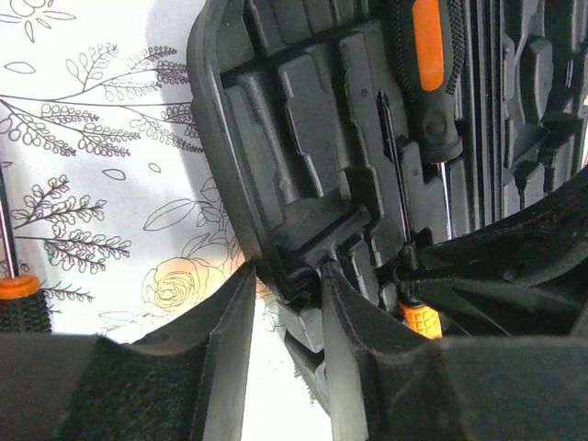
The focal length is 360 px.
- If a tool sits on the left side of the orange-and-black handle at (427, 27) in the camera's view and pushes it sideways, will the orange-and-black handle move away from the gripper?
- Yes
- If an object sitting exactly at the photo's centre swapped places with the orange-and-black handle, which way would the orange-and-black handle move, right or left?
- Left
